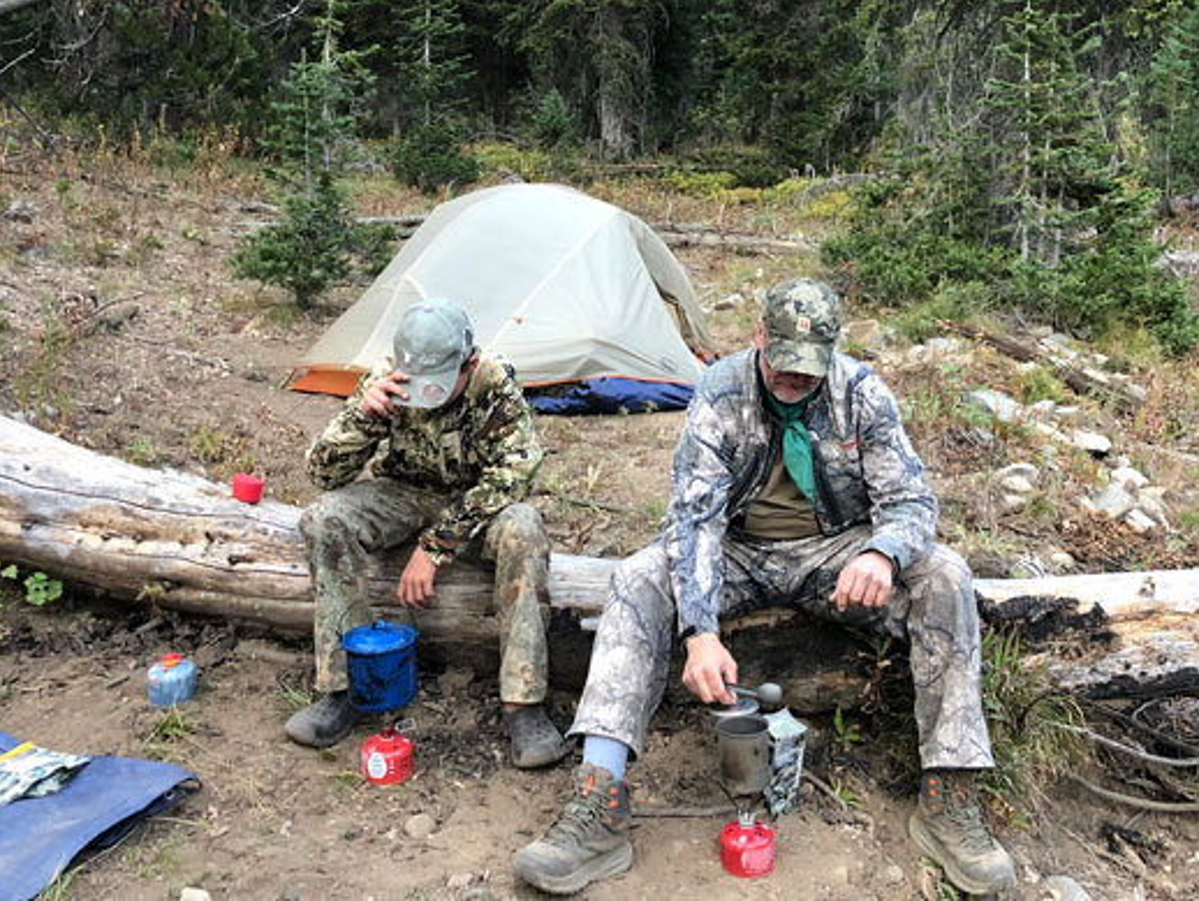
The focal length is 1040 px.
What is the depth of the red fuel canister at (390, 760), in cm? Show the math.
Endpoints: (387, 728), (387, 785)
Actual size ≈ 17.2 cm
Apparent size = 785 - 728 = 57 px
Distance from the camera = focal length · actual size / apparent size = 1040 · 17.2 / 57 = 313.8 cm
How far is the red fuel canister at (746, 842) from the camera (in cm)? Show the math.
Endpoints: (747, 813), (747, 878)
Actual size ≈ 17.4 cm
Apparent size = 878 - 813 = 65 px
Distance from the camera = focal length · actual size / apparent size = 1040 · 17.4 / 65 = 278.4 cm
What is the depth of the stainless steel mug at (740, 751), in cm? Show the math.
Endpoints: (743, 715), (743, 797)
Actual size ≈ 23.3 cm
Apparent size = 797 - 715 = 82 px
Distance from the camera = focal length · actual size / apparent size = 1040 · 23.3 / 82 = 295.5 cm
